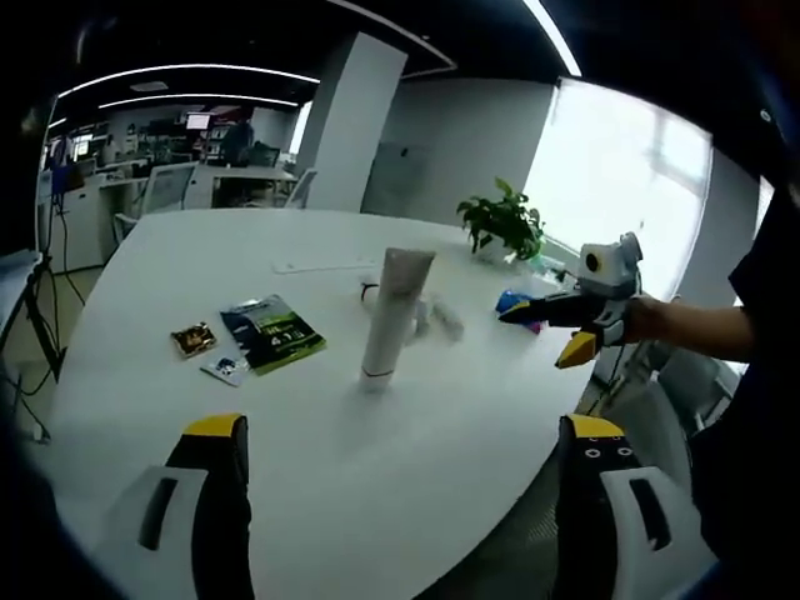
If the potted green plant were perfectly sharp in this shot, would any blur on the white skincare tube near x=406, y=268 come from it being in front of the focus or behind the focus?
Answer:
in front of the focus
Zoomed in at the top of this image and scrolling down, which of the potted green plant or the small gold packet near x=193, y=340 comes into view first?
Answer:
the potted green plant
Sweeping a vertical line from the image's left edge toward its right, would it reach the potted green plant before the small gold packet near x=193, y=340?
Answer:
no
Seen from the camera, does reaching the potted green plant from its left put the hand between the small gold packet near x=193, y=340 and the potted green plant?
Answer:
yes
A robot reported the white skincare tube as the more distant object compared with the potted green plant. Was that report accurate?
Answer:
no
